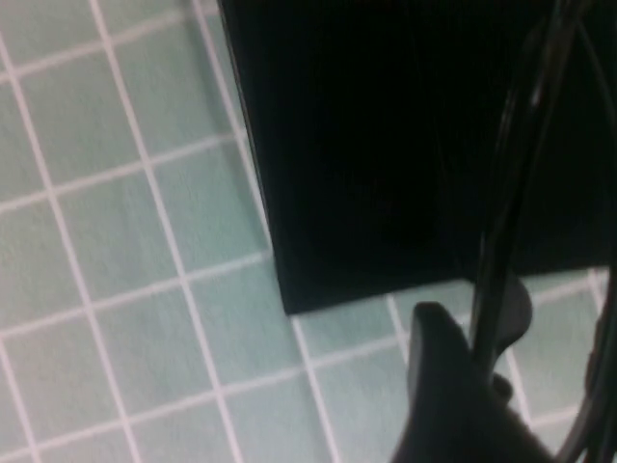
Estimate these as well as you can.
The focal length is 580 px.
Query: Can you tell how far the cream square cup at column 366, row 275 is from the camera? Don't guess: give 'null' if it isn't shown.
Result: null
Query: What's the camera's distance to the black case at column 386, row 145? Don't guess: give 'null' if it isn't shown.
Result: 22 centimetres
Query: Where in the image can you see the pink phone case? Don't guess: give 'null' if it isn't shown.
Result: null
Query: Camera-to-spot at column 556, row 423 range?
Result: 25 centimetres
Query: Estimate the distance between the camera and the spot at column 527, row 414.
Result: 25 centimetres
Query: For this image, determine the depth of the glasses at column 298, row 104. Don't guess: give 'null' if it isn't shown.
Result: null
